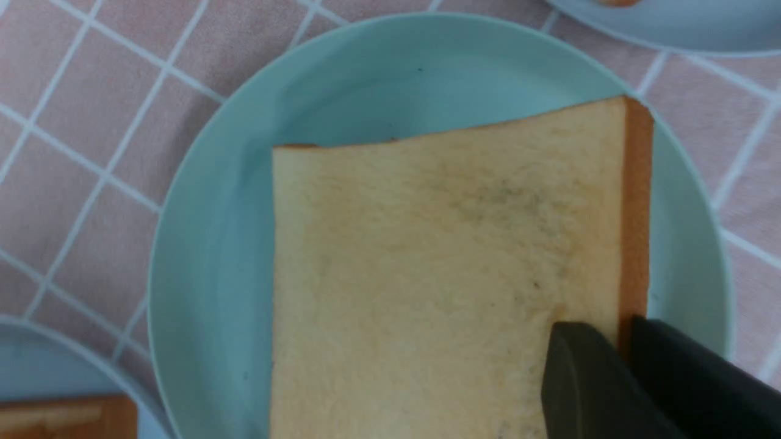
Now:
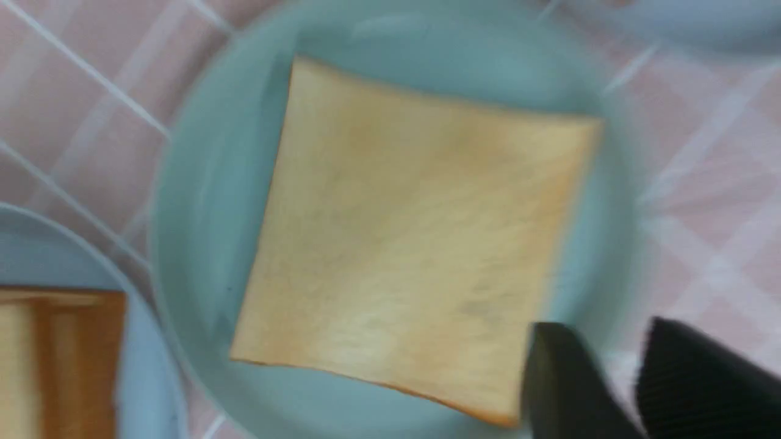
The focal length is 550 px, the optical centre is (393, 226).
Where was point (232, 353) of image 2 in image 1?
out of view
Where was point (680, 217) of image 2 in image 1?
[740, 229]
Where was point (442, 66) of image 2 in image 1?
[445, 99]
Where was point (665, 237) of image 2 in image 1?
[726, 254]
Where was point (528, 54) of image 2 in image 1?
[538, 73]
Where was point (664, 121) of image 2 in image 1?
[703, 124]
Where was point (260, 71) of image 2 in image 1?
[249, 134]
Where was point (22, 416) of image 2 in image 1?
out of view
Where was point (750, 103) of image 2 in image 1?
out of view
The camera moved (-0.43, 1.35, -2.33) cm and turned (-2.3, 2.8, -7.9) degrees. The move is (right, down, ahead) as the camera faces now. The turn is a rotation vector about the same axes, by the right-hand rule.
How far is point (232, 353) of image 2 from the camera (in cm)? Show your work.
Same point in image 1: out of view, so can't triangulate
Depth ≈ 22.0 cm
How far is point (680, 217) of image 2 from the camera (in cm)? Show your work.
Same point in image 1: (740, 229)
Lens distortion: small
With the camera's turn undone = (740, 229) rotated by (2.3, -2.8, 7.9) degrees = (701, 252)
Disparity in y = 252 - 217 = 35 px
Pixels from centre = 252 - 226 = 26 px
Depth = (focal length * move down - pixels from centre * move ahead) / disparity = (550 * 1.35 - 26 * (-2.33)) / 35 = (742.5 - (-60.58)) / 35 = 803.08 / 35 = 22.9 cm
